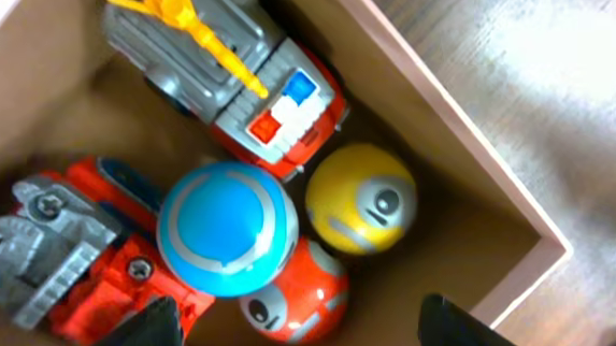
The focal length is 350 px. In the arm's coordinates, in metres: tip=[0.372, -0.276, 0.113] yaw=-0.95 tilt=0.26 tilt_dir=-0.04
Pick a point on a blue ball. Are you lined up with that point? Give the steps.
Blue ball: pixel (227, 235)
Where the gripper would land: (282, 246)
Error right in the image ≈ -0.021 m
Error up in the image ≈ 0.007 m
Image right, in the arm's axes = (cos(yaw), sin(yaw)) = (cos(-0.95), sin(-0.95)) = (0.582, -0.813)
Image up, in the arm's axes = (-sin(yaw), cos(yaw)) = (0.813, 0.582)
Move = error right × image right + error up × image up = -0.021 × (0.582, -0.813) + 0.007 × (0.813, 0.582) = (-0.007, 0.021) m
Target = tip + move = (0.372, -0.276) + (-0.007, 0.021) = (0.365, -0.255) m
Length of the move = √((-0.007)² + 0.021²) = 0.022 m
Lined up (within 0.02 m)? 0.022 ≥ 0.02, so no
